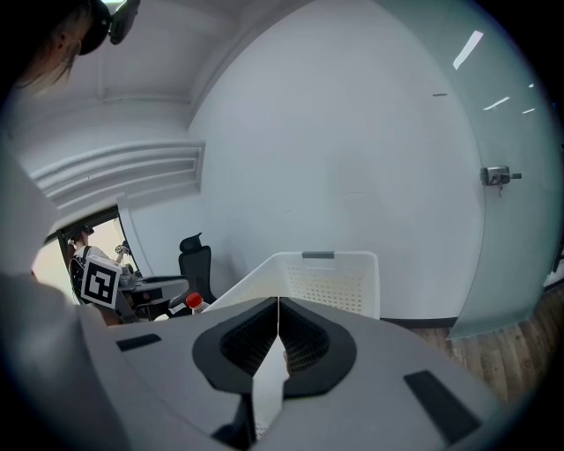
**Question:** Find a white perforated basket and give the pixel.
**Answer:** (334,284)

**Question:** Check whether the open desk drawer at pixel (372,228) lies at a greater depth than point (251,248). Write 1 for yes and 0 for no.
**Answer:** No open desk drawer in view, so I can't say.

